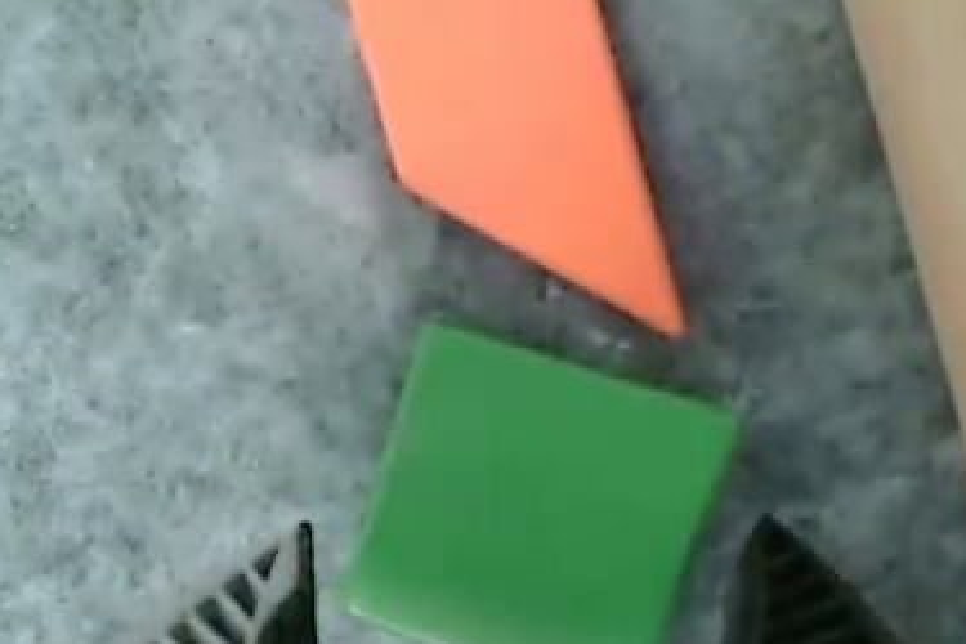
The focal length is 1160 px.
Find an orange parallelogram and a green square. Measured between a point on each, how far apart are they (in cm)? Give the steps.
Orange parallelogram: at (488, 37), depth ≈ 12.3 cm
Green square: at (547, 516), depth ≈ 12.6 cm
Gap in the image plane ≈ 5.1 cm
Depth gap = 12.6 − 12.3 = 0.3 cm
Distance = √(gap in the image plane² + depth gap²) = √(5.1² + 0.3²) = 5.1 cm
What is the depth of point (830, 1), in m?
0.12
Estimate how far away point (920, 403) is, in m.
0.13
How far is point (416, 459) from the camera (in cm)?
12.8
